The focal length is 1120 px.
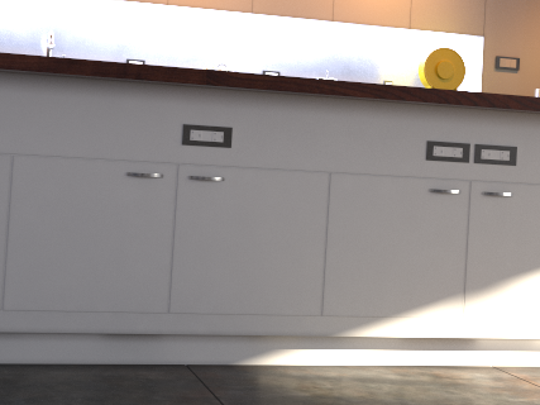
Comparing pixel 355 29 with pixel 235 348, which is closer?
pixel 235 348

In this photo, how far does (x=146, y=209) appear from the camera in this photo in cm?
363

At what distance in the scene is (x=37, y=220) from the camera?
3551mm

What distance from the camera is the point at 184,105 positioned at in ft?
12.0

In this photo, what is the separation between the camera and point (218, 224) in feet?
12.1

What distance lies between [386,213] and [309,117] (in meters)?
0.43

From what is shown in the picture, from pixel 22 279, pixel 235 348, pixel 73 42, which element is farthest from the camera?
pixel 73 42

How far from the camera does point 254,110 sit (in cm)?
370

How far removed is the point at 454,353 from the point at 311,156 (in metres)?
0.89

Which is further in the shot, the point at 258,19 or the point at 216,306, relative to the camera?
the point at 258,19

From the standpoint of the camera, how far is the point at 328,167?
12.4ft

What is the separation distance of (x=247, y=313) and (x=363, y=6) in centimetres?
327

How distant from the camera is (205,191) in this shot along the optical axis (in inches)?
145

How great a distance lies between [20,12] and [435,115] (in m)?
3.25

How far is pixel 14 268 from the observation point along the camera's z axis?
3542mm

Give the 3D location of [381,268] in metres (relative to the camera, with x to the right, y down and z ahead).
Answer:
(0.38, 0.23, 3.84)

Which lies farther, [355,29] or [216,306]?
[355,29]

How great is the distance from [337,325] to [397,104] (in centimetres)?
78

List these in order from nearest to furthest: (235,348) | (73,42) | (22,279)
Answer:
(22,279)
(235,348)
(73,42)

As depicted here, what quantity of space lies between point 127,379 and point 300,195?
826mm

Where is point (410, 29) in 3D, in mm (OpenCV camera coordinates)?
(843, -1038, 6656)

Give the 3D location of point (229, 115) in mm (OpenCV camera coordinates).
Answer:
(-132, -285, 3682)

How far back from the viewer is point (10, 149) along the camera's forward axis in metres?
3.52
